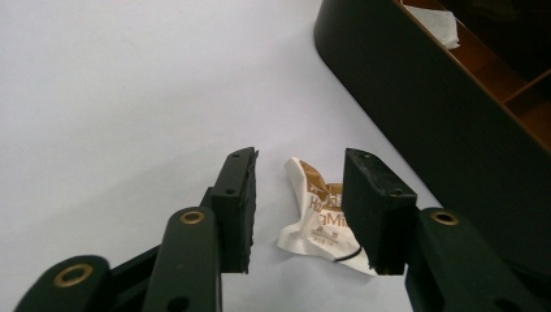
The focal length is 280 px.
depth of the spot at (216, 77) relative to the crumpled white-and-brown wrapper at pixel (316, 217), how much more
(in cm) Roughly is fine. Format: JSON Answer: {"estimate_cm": 4}
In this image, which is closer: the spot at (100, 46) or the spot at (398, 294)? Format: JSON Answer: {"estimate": "spot at (398, 294)"}
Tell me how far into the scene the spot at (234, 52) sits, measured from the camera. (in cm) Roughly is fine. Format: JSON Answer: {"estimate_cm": 18}
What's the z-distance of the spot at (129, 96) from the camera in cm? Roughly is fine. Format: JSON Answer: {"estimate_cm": 16}
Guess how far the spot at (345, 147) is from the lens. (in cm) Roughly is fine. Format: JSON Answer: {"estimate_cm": 16}
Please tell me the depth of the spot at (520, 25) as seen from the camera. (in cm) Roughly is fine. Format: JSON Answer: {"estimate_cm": 19}
